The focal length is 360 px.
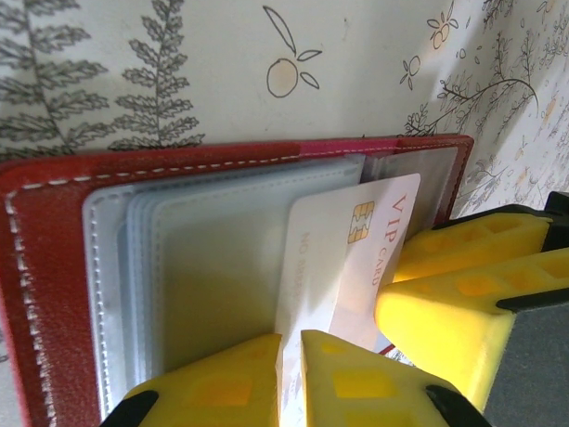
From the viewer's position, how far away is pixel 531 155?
0.815 ft

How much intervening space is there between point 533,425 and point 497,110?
132 millimetres

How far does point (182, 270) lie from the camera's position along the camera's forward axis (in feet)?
0.231

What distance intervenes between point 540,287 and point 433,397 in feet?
0.187

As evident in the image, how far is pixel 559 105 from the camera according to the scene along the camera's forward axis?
0.245m

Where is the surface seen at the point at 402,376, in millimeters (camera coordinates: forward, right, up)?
(66, 22, -30)

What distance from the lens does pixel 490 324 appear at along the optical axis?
9.0 cm

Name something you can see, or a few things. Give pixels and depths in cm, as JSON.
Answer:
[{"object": "white-pink credit card", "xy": [355, 253], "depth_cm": 11.2}]

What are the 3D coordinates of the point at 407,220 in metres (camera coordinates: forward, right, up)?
(0.128, 0.044, -0.002)

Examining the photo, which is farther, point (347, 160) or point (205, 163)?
point (347, 160)

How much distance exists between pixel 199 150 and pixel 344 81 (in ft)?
0.140

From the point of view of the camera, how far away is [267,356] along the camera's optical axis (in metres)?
0.076

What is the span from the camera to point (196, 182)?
0.068 m

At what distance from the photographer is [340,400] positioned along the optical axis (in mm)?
60

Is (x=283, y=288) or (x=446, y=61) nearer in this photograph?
(x=283, y=288)

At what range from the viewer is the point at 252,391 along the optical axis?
0.066m

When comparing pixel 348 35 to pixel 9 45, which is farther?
pixel 348 35

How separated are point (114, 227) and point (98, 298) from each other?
0.55 inches
